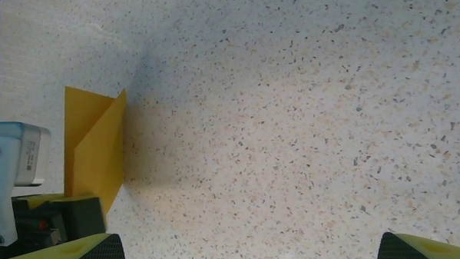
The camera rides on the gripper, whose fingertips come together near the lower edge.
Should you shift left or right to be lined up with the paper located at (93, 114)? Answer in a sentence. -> In the photo, the paper located at (93, 114) is found to the left of the gripper.
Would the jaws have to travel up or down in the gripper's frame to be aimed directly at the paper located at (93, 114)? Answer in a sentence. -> To aim directly at the paper located at (93, 114), the end effector must shift, in its own frame, down.
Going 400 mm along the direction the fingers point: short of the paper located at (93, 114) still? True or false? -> false
